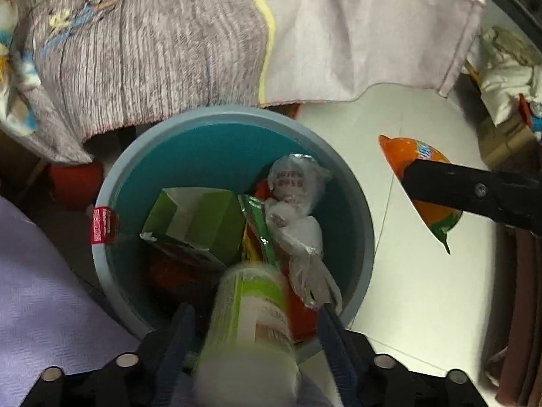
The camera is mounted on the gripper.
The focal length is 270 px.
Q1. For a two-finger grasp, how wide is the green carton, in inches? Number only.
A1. 2.8

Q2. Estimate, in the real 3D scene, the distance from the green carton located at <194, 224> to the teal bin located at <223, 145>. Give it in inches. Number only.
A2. 3.6

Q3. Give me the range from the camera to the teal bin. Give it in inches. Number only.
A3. 10.2

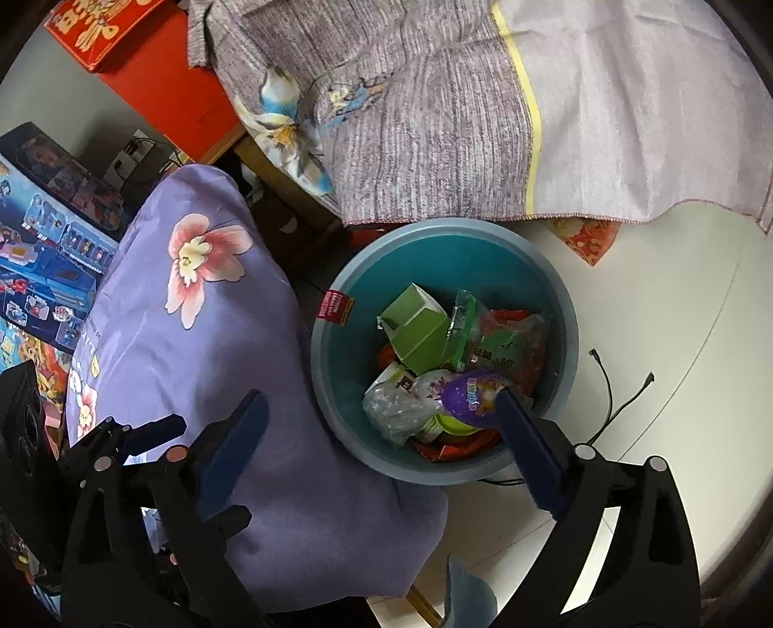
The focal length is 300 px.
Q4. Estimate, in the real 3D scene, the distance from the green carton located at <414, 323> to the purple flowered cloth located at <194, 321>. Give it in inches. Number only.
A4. 8.9

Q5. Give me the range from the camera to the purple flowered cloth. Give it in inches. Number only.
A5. 10.3

